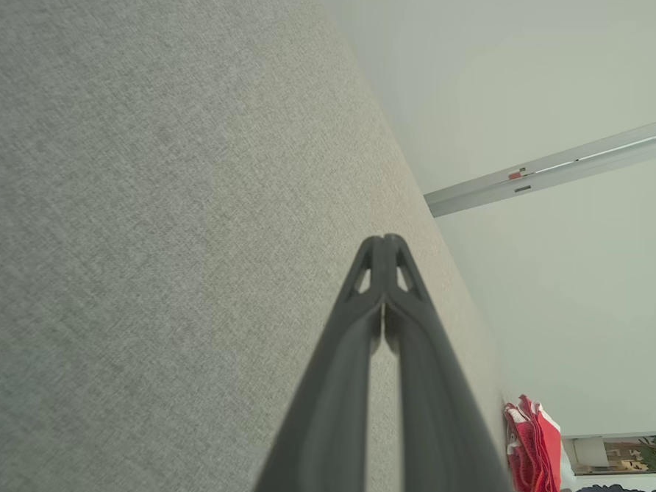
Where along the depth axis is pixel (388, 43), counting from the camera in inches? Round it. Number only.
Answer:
26
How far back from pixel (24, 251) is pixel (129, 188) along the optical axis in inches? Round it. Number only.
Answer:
1
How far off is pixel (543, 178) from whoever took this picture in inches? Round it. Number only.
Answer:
28
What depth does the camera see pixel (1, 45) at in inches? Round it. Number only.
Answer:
5
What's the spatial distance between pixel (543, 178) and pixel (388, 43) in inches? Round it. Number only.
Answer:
17
